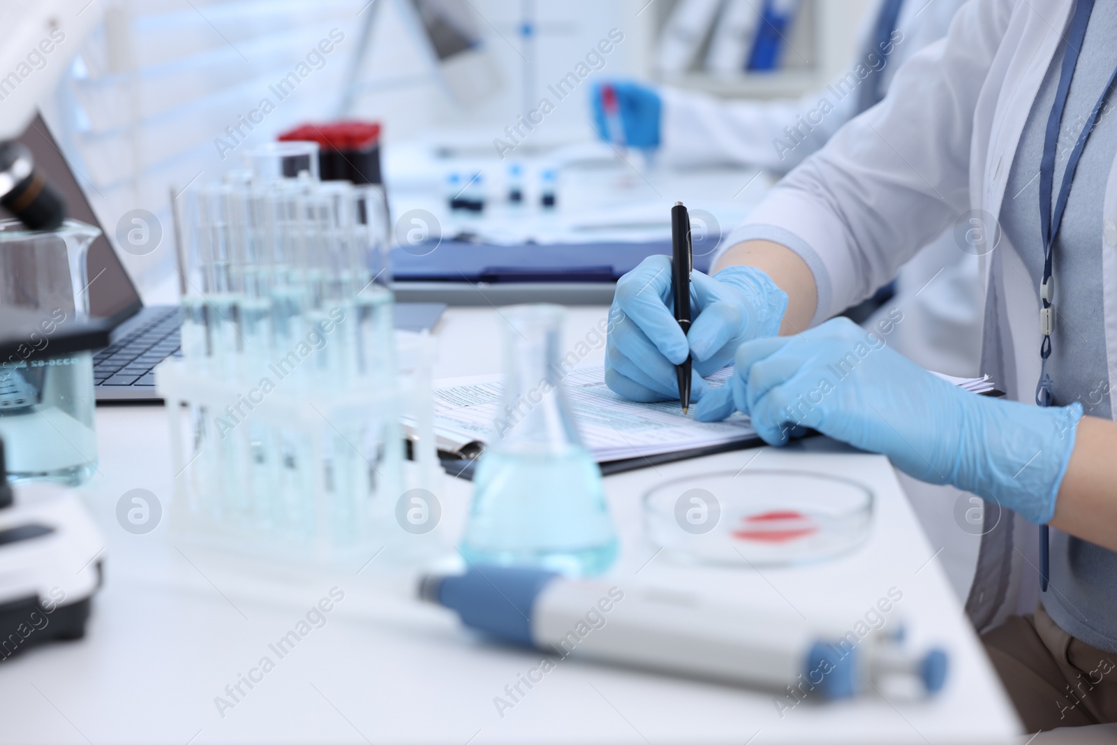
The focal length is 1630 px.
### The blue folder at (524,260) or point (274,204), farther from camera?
blue folder at (524,260)

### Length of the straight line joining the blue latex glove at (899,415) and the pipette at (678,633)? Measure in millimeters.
273

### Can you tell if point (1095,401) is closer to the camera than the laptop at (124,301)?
Yes.

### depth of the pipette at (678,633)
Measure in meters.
0.678

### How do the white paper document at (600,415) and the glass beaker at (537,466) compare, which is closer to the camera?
glass beaker

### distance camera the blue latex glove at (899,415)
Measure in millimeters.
898

